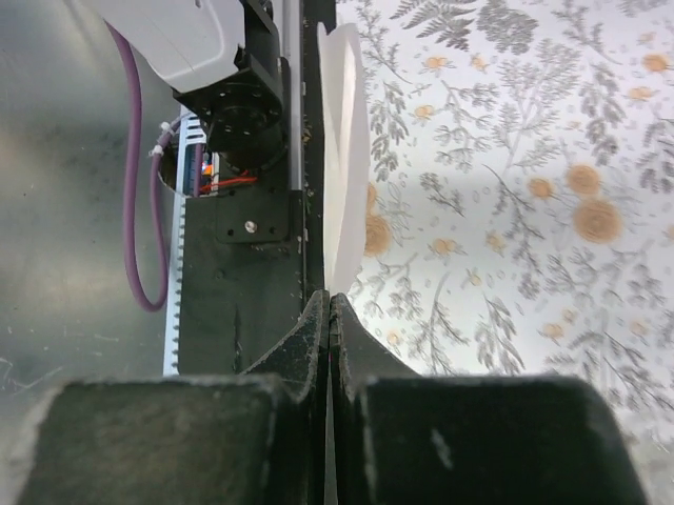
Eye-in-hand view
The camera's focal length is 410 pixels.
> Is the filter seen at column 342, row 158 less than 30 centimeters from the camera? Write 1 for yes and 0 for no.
1
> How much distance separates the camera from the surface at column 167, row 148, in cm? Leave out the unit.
42.6
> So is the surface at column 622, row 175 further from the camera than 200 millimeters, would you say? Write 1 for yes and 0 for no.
1
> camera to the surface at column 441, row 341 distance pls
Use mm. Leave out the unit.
353
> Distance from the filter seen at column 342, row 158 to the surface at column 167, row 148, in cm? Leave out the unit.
33.2
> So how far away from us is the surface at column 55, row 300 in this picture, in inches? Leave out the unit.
15.6
